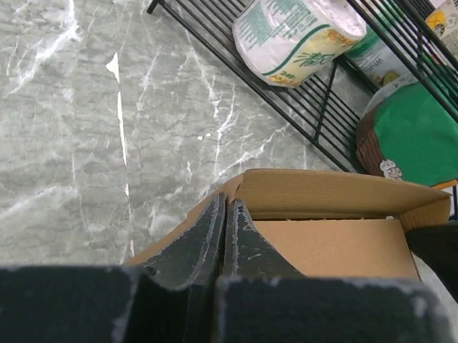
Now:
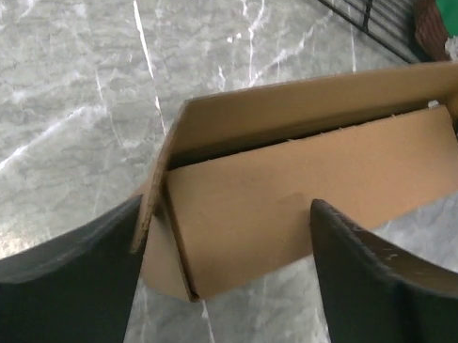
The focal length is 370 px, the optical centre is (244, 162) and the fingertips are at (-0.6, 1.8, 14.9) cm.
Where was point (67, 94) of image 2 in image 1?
[40, 172]
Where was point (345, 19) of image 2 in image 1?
[299, 131]
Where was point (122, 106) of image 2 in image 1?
[93, 190]
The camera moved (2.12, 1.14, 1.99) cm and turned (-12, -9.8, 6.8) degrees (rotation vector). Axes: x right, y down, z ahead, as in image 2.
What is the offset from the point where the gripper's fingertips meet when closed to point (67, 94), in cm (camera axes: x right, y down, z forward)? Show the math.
Match in image 1: (40, 172)
Lens distortion: small
Without the rotation = (40, 172) rotated by (12, 9.8, -6.8) degrees = (113, 115)
Shift in x = 113 − 67 = 46 px
Pixels from centre = 113 − 244 = -131 px
Depth = (focal length × move right − pixels from centre × move ahead) / shift = (370 × 2.12 − (-131) × 1.99) / 46 = (784.4 − (-260.69)) / 46 = 1045.09 / 46 = 22.7 cm
Right of the camera = (x − centre x) × depth / focal length = (67 − 244) × 22.7 / 370 = -10.9 cm
Down from the camera = (y − centre y) × depth / focal length = (94 − 162) × 22.7 / 370 = -4.2 cm
Offset = (right, down, depth) − fingertips = (-10.9, -4.2, 22.7) − (-0.6, 1.8, 14.9) = (-10.3, -6.0, 7.8) cm
Is that point where the fingertips would close? no
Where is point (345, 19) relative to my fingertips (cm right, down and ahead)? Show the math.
Match in image 1: (299, 131)
Lens distortion: small, but there's too little parallax to triangulate reliably
Depth by eye ≈ 34.2 cm
Right of the camera ≈ 9.5 cm
Down from the camera ≈ -13.3 cm
Offset = (right, down, depth) − fingertips = (9.5, -13.3, 34.2) − (-0.6, 1.8, 14.9) = (10.1, -15.1, 19.3) cm
Is that point where the fingertips would close? no
